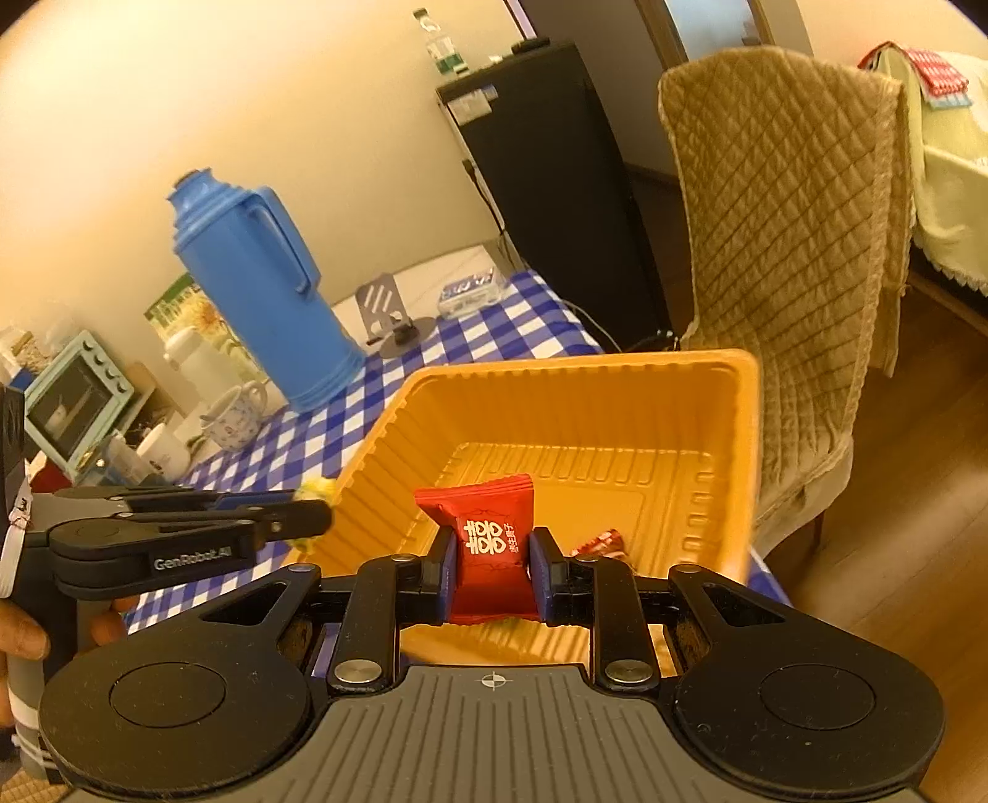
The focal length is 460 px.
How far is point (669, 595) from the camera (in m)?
0.09
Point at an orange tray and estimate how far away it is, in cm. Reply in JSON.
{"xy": [636, 444], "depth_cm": 31.5}
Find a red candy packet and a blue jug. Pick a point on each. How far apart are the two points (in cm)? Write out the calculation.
Red candy packet: at (492, 514), depth ≈ 14.4 cm
Blue jug: at (238, 241), depth ≈ 45.5 cm
Gap across the image ≈ 39.0 cm
Depth gap = 45.5 − 14.4 = 31.1 cm
Distance = √(gap across the image² + depth gap²) = √(39.0² + 31.1²) = 49.9 cm
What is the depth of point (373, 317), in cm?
56.7
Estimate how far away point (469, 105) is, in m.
0.73
